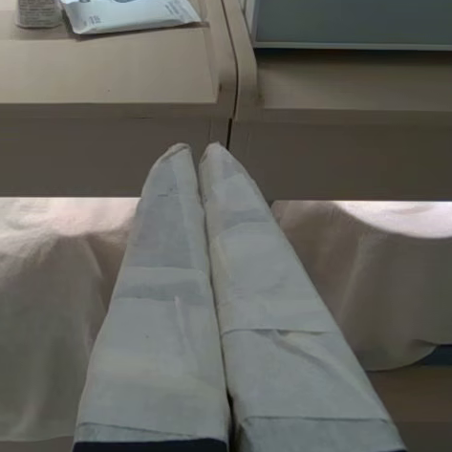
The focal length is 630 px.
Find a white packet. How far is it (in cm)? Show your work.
Location: (153, 6)
Edges: (67, 16), (189, 2)
Span in the image = √((189 - 67)² + (16 - 2)²) = 123 px
Real span ≈ 12.2 cm
Depth = focal length × real span / span in the image = 630 × 12.2 / 123 = 62.5 cm
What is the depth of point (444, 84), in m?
0.512
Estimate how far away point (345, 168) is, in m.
0.528
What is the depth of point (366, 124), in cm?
49.6
